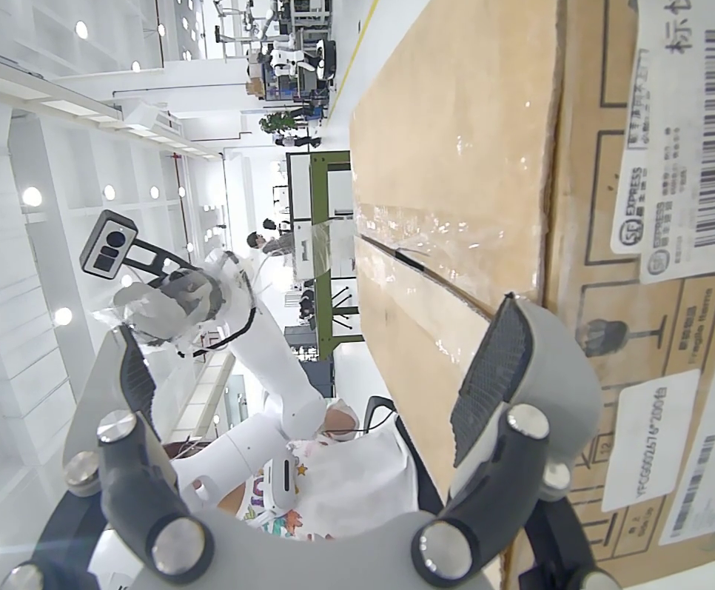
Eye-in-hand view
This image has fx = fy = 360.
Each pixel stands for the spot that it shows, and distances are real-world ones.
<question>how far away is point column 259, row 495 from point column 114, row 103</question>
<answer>592.5 cm</answer>
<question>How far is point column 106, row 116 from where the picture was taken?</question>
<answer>430.8 cm</answer>
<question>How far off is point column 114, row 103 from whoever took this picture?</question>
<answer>460.8 cm</answer>
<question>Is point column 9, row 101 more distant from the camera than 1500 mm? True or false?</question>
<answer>true</answer>
